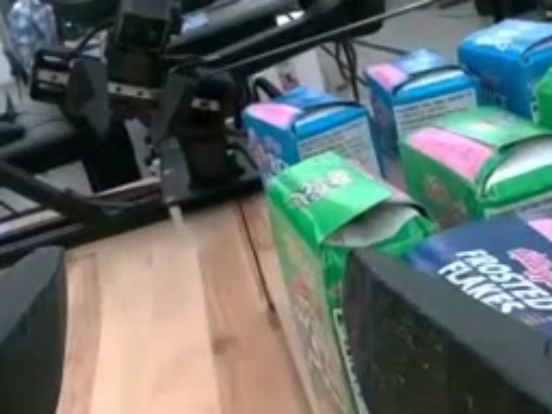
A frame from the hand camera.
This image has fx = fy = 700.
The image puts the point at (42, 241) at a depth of 63.2 cm.
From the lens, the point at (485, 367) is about 7.6 cm away.
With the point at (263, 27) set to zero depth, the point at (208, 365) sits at -24.9 cm.
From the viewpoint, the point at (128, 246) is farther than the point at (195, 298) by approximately 10.2 cm.
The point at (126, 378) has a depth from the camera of 41.4 cm.
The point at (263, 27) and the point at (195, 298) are 29.4 cm apart.
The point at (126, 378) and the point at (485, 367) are 36.6 cm apart.
